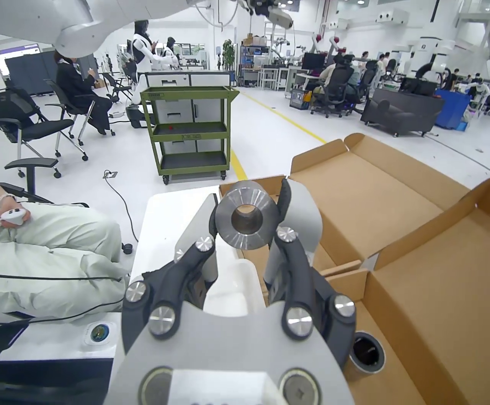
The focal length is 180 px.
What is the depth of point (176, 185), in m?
1.668
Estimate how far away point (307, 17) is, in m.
4.750
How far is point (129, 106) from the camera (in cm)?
270.1
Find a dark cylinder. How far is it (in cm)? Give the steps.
Location: (366, 353)
Endpoints: (360, 378), (373, 337)
Apparent size = √((373 − 360)² + (378 − 337)²) = 43 px
Physical size ≈ 5.4 cm
Distance from the camera = focal length × physical size / apparent size = 180 × 5.4 / 43 = 22.6 cm
